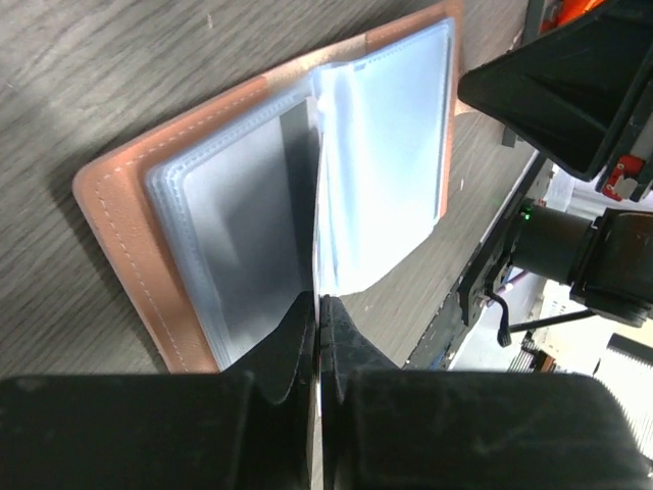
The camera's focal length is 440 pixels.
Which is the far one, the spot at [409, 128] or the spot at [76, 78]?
The spot at [409, 128]

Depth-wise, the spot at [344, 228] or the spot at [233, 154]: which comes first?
The spot at [233, 154]

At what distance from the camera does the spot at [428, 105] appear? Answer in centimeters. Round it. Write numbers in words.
Nineteen centimetres

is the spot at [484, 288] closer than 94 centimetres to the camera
Yes

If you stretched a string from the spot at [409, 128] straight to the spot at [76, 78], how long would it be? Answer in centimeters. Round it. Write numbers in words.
Thirteen centimetres

